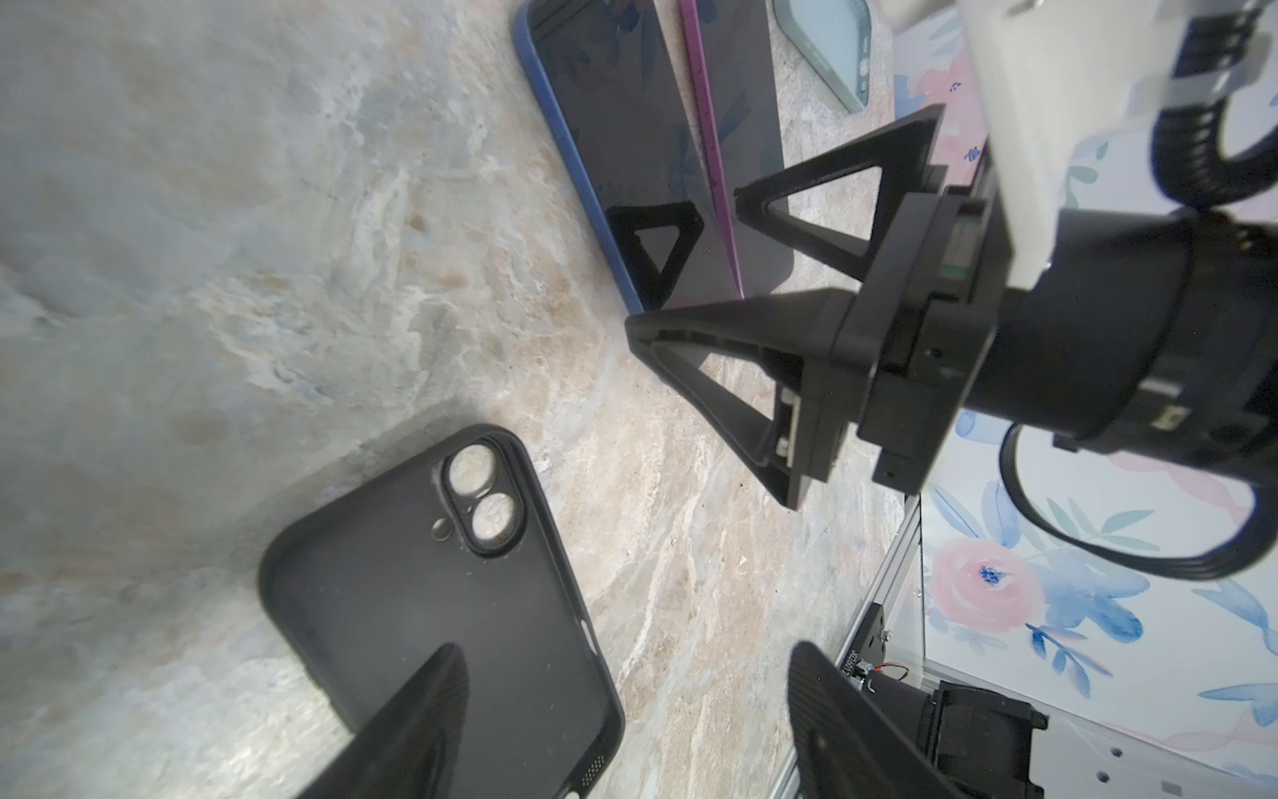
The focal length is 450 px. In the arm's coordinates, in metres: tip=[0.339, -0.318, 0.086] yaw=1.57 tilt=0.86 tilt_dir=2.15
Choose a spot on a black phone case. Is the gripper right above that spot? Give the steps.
Black phone case: at (428, 623)
Spot straight below the gripper: (463, 569)
Offset right in the picture: about -0.012 m
Offset up in the picture: about -0.013 m
Picture right, in the arm's axes = (cos(yaw), sin(yaw)) = (cos(1.57), sin(1.57)) = (0.001, 1.000)
Picture up, in the arm's axes = (-sin(yaw), cos(yaw)) = (-1.000, 0.001)
Move = offset right * picture right + offset up * picture up = -0.012 * (0.001, 1.000) + (-0.013) * (-1.000, 0.001) = (0.013, -0.012) m
New position = tip + move = (0.339, -0.318) + (0.013, -0.012) = (0.352, -0.330) m
Distance to move = sqrt(0.013^2 + (-0.012)^2) = 0.018 m
Lined up (within 0.02 m)? 0.018 < 0.02, so yes
